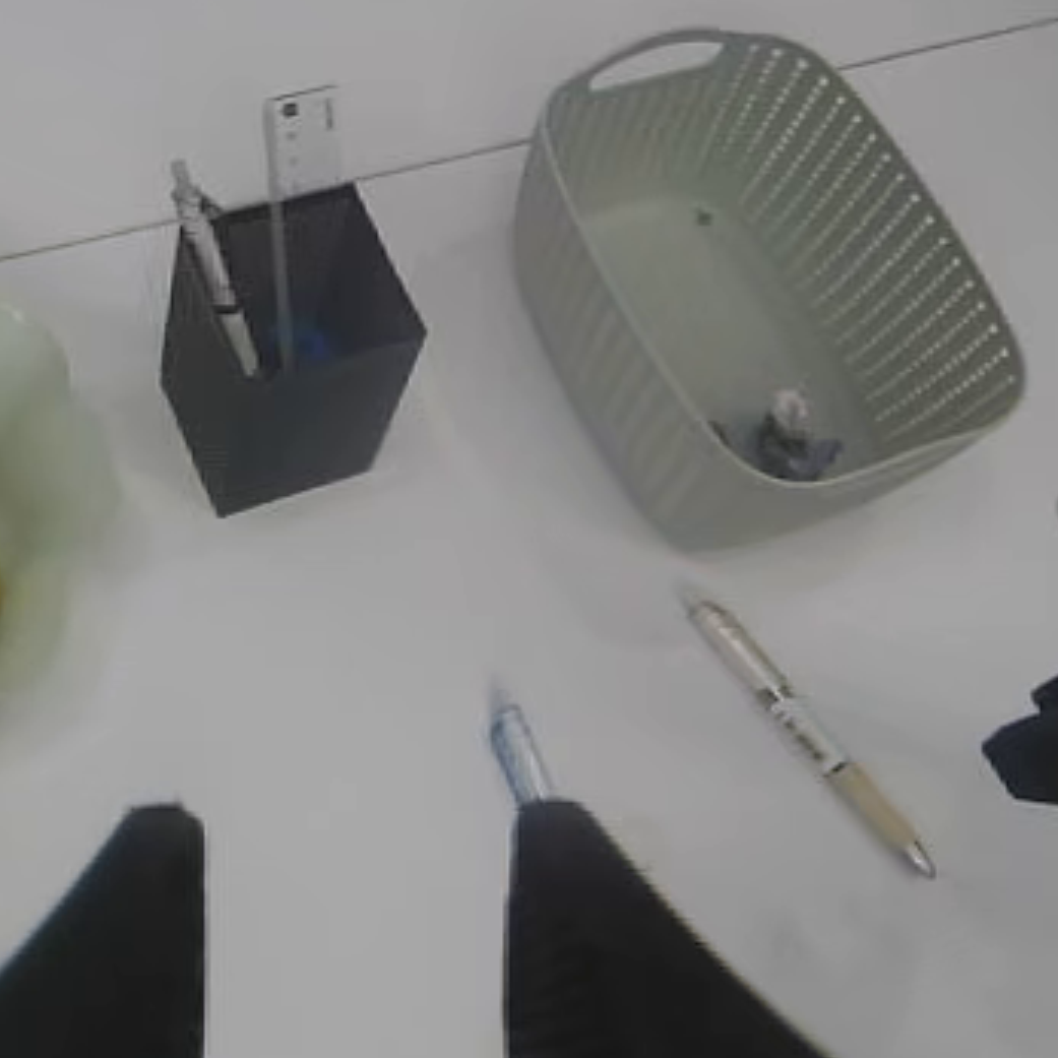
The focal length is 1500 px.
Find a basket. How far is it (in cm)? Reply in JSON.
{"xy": [733, 239], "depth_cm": 74.2}
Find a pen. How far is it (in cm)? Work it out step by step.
Pixel: (739, 650)
Edge pixels: (685, 588), (930, 876)
Apparent size = √((930 − 685)² + (876 − 588)²) = 378 px
Physical size ≈ 15.0 cm
Depth = focal length × physical size / apparent size = 1500 × 15.0 / 378 = 59.5 cm
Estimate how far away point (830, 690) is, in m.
0.64
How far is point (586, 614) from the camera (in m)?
0.64
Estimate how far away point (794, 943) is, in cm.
58.8
